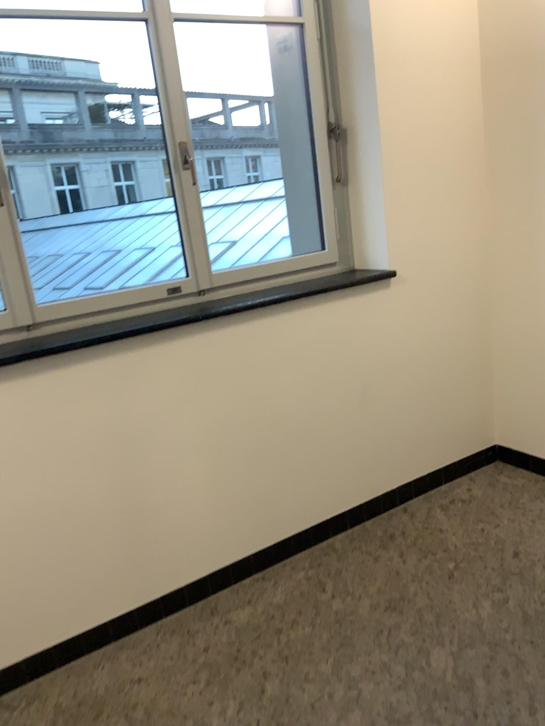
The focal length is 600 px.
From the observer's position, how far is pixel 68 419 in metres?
1.97

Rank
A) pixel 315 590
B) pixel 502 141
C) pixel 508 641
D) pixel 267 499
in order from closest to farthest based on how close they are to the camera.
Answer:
1. pixel 508 641
2. pixel 315 590
3. pixel 267 499
4. pixel 502 141

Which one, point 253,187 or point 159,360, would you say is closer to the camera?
point 159,360

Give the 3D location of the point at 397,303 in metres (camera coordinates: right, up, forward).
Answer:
(0.56, 0.23, 2.66)

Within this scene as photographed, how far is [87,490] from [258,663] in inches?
31.4

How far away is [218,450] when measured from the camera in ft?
7.54

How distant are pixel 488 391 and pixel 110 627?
6.83 ft

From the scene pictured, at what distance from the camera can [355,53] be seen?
2.42 meters

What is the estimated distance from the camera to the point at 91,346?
1990mm

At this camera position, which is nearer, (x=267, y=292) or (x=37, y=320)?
(x=37, y=320)

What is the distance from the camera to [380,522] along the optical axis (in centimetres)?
270

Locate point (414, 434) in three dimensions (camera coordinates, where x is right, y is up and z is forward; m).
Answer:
(0.67, -0.37, 2.84)

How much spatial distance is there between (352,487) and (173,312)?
1.14 metres

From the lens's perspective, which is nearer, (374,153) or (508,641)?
(508,641)

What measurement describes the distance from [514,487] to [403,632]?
3.70ft

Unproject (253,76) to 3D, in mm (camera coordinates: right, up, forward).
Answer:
(-134, 2014, 4367)

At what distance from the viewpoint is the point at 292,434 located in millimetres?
2461

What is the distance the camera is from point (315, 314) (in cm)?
243

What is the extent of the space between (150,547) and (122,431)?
461 millimetres

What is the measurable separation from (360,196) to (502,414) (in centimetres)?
136

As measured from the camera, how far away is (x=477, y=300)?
2.94 meters

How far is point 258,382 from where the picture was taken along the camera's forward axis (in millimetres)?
2342

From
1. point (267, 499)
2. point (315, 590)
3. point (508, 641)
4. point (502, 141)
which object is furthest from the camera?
point (502, 141)
